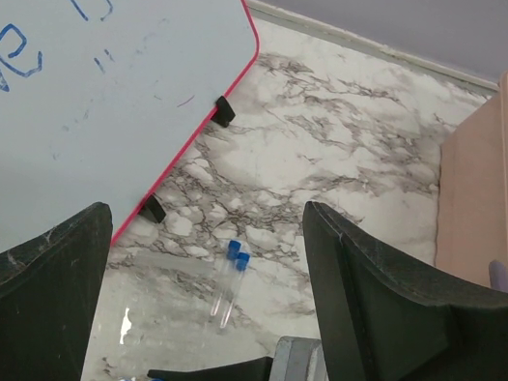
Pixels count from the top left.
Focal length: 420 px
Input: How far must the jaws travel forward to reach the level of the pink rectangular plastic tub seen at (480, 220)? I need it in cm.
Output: ~15.5 cm
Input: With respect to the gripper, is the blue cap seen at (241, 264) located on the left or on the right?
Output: right
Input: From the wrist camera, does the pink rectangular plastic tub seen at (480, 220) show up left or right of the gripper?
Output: right
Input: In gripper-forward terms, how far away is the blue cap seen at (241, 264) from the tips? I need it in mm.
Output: ~118 mm
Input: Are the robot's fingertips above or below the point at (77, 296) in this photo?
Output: above
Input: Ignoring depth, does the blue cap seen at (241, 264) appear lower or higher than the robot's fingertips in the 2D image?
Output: lower
